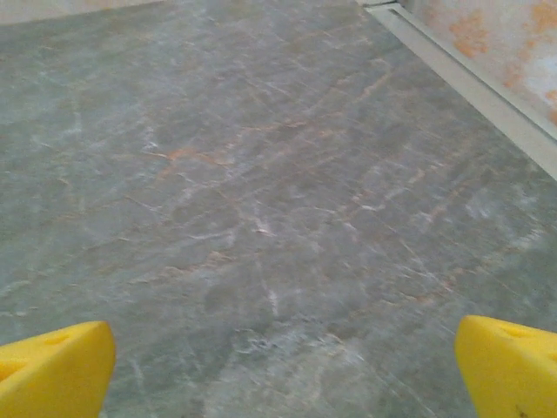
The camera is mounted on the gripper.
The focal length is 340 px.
Along the approach vector, what's the offset from the TCP to the rail seen at column 470, row 83? Tell me briefly. -> Around 0.239 m to go.
How should I move, left or right, to get my gripper in line with the rail seen at column 470, row 83? Tell me briefly. -> Right for the rail seen at column 470, row 83.
In the wrist-mounted camera's picture, how far above or below the tool's aim does the rail seen at column 470, row 83 appear? Tell me briefly. -> Should be 0.041 m up.
